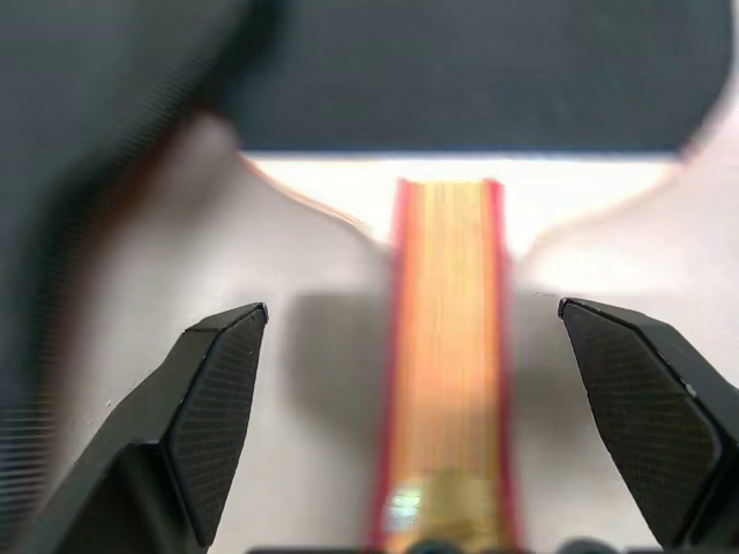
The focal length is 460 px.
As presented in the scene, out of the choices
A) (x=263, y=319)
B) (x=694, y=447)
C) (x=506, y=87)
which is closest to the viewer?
(x=694, y=447)

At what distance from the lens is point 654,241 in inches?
4.68

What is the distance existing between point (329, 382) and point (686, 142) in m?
0.121

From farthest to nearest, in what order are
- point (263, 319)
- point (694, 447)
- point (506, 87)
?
point (506, 87) > point (263, 319) > point (694, 447)

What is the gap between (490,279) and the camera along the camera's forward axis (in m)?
0.107

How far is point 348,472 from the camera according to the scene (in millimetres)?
104

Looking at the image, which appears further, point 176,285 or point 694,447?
point 176,285

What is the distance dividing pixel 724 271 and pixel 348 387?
0.100 metres

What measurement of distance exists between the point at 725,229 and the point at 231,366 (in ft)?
0.420

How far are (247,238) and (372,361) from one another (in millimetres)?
50

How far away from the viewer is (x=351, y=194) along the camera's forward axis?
0.426 ft

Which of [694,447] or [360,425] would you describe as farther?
[360,425]

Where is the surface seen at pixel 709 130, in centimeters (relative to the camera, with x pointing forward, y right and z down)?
(13.0, 10.0, -4.2)

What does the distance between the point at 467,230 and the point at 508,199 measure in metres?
0.021

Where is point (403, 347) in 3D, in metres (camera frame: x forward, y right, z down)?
(0.102, 0.009, 0.016)

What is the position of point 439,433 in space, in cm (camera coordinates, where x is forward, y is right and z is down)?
(9.1, 1.5, 3.1)

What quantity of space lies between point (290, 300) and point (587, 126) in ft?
0.326

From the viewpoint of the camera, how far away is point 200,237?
130 mm

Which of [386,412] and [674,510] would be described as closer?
[674,510]

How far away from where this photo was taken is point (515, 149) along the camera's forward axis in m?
0.131

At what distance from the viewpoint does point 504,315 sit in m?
0.104

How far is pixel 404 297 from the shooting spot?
107mm

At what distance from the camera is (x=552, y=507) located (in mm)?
93
